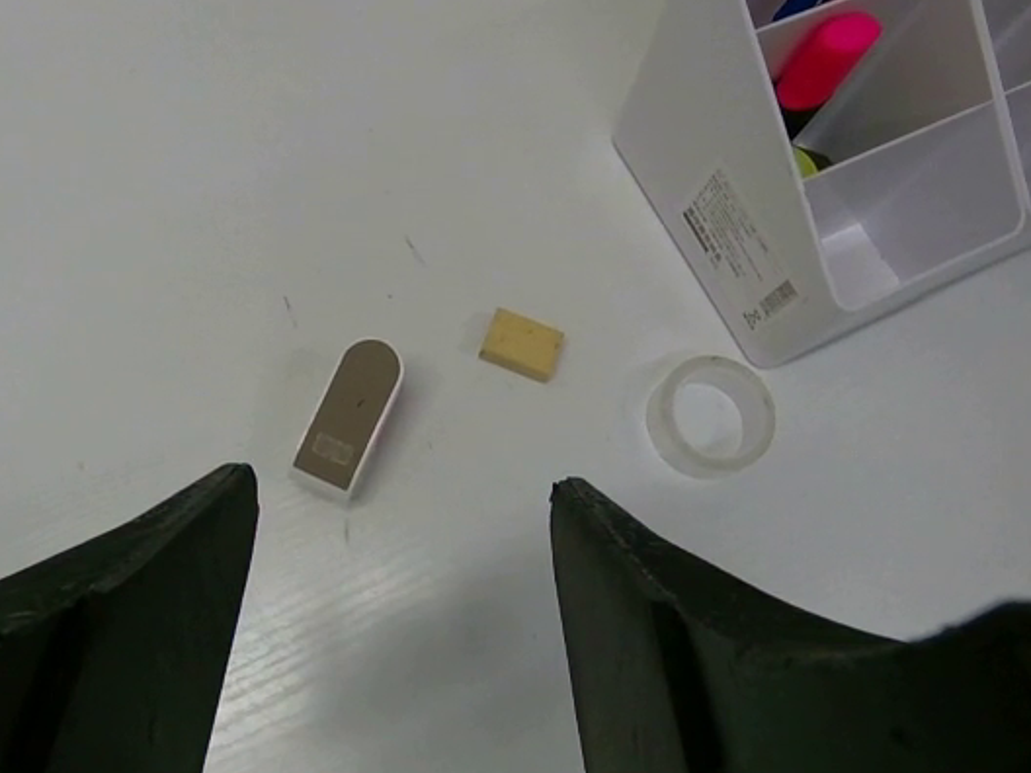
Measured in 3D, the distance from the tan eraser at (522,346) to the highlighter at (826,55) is 6.2 inches.
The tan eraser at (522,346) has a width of 1.2 inches.
